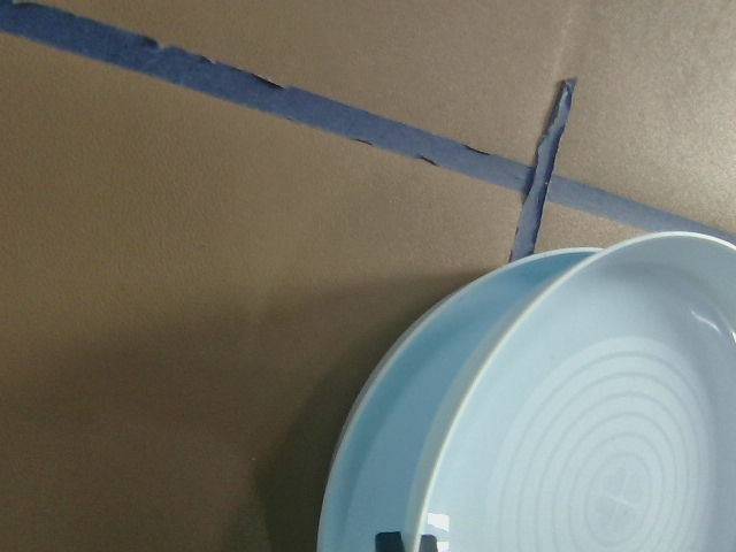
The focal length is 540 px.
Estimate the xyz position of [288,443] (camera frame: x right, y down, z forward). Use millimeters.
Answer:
(-26, 51, 177)

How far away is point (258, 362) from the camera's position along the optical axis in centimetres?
16.8

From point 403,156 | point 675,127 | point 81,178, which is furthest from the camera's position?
point 675,127

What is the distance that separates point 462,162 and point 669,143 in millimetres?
98

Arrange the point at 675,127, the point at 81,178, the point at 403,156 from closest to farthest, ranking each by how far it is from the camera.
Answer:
1. the point at 81,178
2. the point at 403,156
3. the point at 675,127

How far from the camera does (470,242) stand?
19.1cm

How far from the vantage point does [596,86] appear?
0.201m

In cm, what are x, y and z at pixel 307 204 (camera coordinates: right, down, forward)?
(-1.8, -2.5, 16.7)

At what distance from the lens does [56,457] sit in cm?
15.2

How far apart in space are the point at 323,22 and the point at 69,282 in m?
0.103

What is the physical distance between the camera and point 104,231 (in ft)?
0.483

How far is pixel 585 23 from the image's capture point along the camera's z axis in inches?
7.69

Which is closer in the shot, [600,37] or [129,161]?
[129,161]

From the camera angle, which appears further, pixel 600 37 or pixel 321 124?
pixel 600 37

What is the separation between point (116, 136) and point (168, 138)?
0.013m

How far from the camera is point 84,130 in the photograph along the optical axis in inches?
5.56

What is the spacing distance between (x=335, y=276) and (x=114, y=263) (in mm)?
64

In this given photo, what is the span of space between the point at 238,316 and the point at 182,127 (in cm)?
5.7

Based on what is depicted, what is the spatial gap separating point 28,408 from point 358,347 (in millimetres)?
96

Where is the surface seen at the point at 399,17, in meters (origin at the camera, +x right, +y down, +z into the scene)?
(0.010, -0.083, 0.168)

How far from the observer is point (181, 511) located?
167 mm

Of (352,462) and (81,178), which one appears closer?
(81,178)

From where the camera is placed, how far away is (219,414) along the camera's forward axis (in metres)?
0.167
